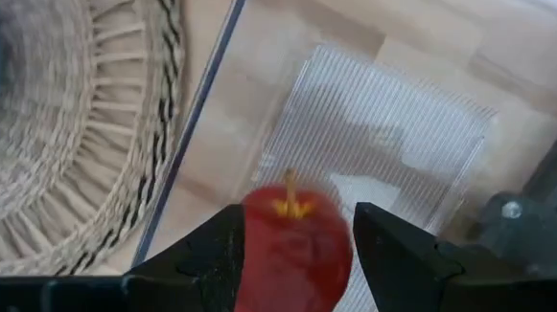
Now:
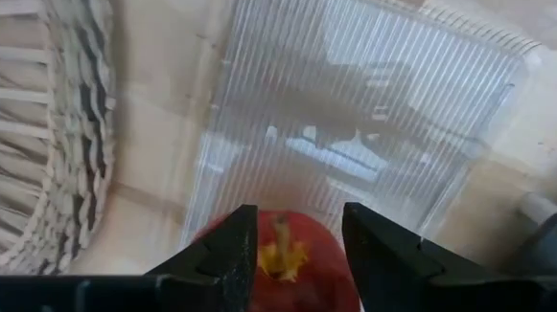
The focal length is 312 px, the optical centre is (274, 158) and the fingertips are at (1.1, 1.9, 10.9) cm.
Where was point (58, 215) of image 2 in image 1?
[126, 193]
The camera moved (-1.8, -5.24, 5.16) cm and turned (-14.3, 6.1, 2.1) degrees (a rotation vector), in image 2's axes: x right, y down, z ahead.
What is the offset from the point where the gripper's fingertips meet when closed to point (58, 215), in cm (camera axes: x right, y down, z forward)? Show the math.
Match in image 1: (126, 193)
Lens distortion: small
Without the rotation = (126, 193) rotated by (14.3, -6.1, -2.1) degrees = (83, 121)
Disparity in y = 121 - 215 = -94 px
Pixels from centre = 121 - 158 = -37 px
Depth = (focal length * move down - pixels from centre * move ahead) / disparity = (312 * (-5.24) - (-37) * 5.16) / (-94) = (-1634.88 - (-190.92)) / (-94) = -1443.96 / (-94) = 15.4 cm
Right of the camera: about -10.8 cm
Down from the camera: about 2.9 cm
Offset = (right, down, depth) - fingertips = (-10.8, 2.9, 15.4) - (1.1, 1.9, 10.9) = (-11.9, 1.0, 4.5) cm
Between the fingers? no
